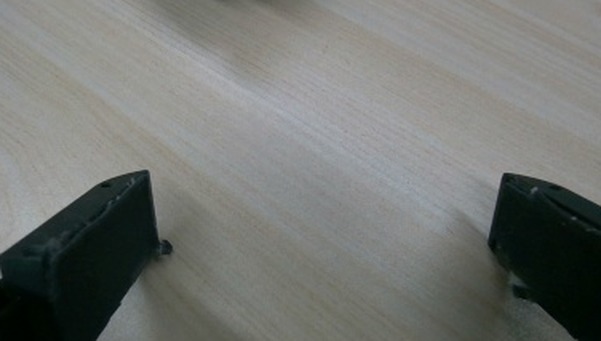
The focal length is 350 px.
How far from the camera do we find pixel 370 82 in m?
0.125

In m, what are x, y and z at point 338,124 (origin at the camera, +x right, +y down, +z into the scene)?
(0.013, -0.016, 0.117)

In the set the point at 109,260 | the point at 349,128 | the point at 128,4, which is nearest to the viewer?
the point at 109,260

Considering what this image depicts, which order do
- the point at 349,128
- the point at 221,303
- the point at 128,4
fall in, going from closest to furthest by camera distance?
the point at 221,303, the point at 349,128, the point at 128,4

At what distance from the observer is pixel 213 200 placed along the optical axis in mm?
105

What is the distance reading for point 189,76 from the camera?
125 millimetres

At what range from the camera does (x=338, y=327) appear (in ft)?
0.302

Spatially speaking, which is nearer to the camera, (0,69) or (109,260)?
(109,260)

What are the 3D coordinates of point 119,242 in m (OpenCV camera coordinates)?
(-0.037, 0.015, 0.070)

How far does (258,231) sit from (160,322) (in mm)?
35

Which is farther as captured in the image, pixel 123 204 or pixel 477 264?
pixel 477 264

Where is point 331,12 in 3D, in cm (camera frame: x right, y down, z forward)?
(1.3, -6.4, 13.9)

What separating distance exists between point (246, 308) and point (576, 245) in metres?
0.075

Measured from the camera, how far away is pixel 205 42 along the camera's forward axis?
0.132 m

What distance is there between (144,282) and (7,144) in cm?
6.9

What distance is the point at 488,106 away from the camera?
122mm

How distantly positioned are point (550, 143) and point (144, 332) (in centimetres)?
13.6

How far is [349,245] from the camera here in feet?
0.331

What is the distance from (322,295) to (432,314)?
0.097 feet

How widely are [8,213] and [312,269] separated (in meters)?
0.093

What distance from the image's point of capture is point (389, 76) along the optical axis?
0.126 meters

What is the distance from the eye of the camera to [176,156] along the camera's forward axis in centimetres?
11.1
